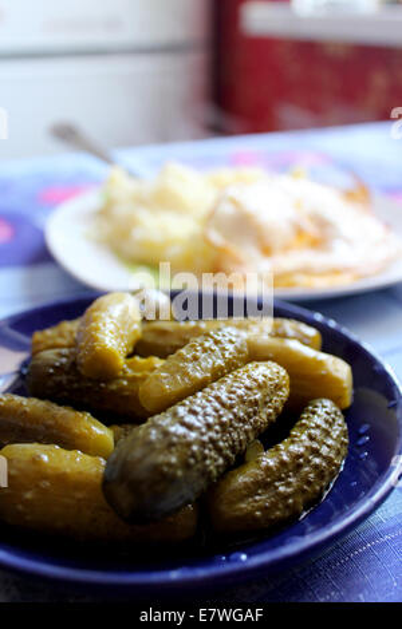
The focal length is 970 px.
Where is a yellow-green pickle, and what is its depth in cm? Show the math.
Location: (192, 443)
Edge pixels: (111, 505), (284, 371)
Apparent size = √((284 − 111)² + (505 − 371)²) = 219 px
Physical size ≈ 8.5 cm
Depth = focal length × physical size / apparent size = 970 × 8.5 / 219 = 37.6 cm
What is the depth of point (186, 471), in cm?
37.0
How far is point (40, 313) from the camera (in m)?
0.526
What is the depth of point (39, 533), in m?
0.379
